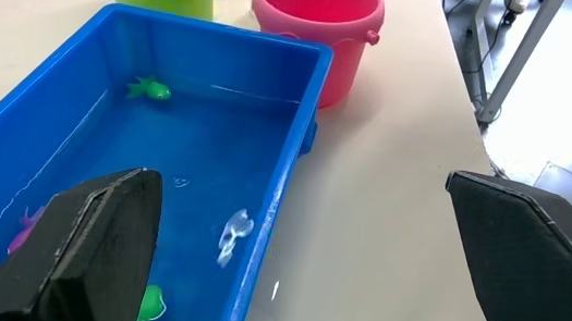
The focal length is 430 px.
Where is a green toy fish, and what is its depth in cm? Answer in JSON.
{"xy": [157, 91], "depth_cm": 38.1}
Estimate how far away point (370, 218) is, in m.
0.334
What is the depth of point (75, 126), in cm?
34.0
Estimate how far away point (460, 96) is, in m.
0.455
